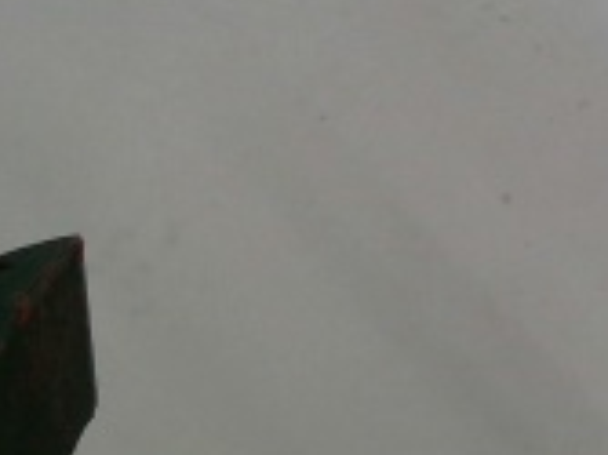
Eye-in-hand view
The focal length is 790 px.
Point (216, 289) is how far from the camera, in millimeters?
About 223 millimeters
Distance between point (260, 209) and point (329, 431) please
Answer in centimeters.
About 6.4 centimeters
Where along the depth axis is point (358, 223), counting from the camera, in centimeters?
About 21.9 centimeters
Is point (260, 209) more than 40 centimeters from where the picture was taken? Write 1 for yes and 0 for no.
0
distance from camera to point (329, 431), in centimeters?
About 21.4 centimeters
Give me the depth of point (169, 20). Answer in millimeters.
About 235 millimeters
